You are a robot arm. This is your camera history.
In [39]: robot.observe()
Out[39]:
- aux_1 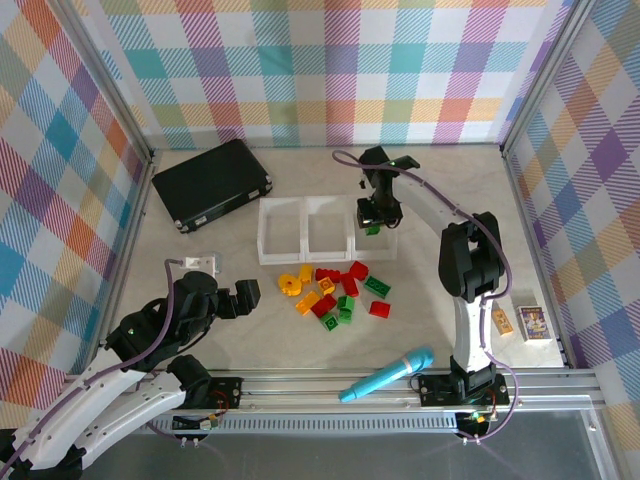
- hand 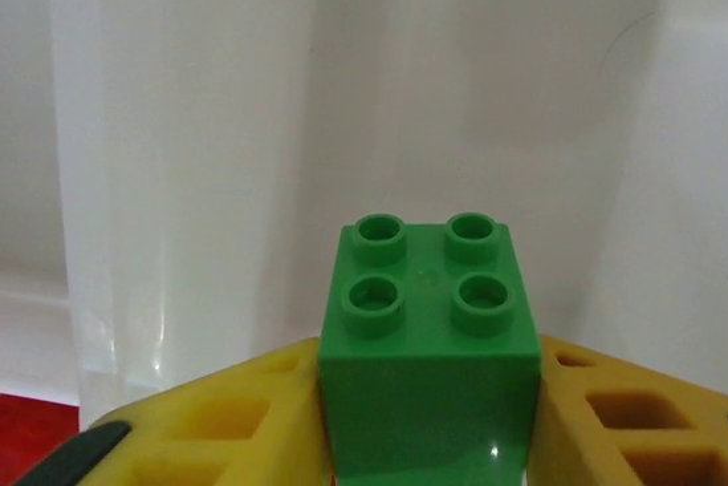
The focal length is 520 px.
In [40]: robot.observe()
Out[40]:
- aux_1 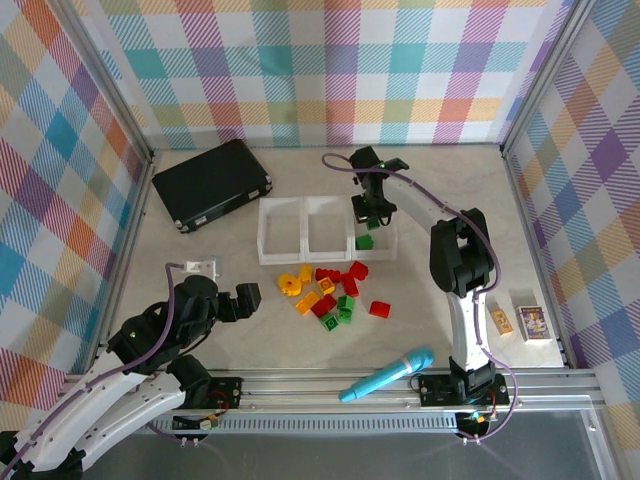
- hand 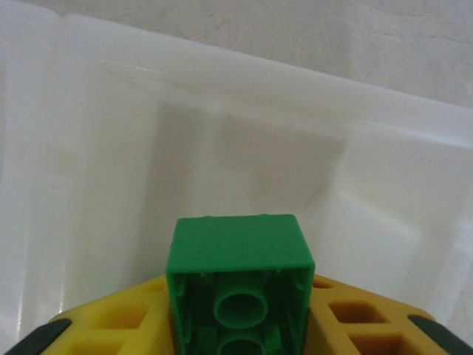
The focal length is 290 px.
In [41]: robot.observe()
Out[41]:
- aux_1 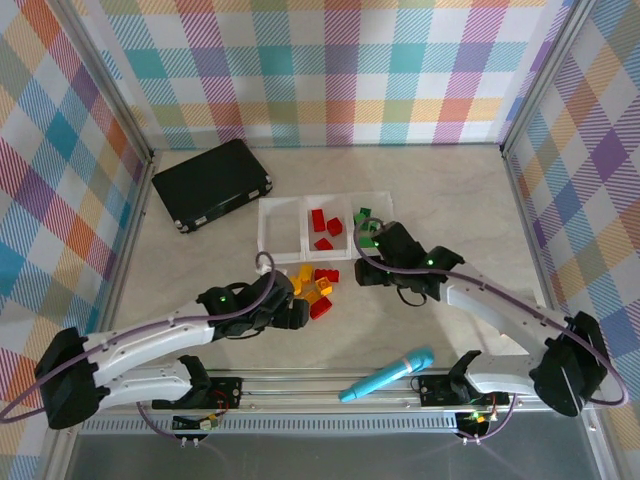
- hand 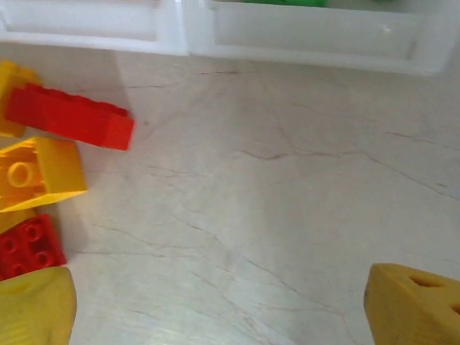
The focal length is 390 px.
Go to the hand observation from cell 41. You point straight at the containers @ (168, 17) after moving 2.3cm left and 4.4cm up.
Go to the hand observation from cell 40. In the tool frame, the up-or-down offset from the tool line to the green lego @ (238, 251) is 2.9cm up.
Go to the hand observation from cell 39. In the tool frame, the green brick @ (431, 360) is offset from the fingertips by 0.0cm right, 1.6cm up and 1.4cm back.
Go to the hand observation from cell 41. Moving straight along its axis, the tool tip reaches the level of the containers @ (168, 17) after 12.2cm.
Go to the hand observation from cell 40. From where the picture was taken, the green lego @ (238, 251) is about 6.4cm away.
